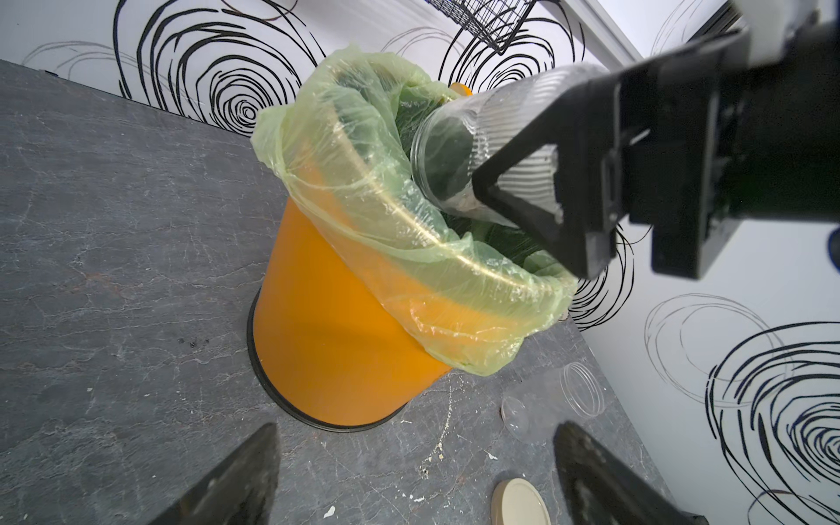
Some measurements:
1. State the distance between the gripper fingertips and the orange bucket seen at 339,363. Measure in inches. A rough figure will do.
6 in.
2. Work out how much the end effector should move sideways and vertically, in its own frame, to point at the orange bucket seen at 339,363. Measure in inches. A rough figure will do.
2 in left and 3 in down.
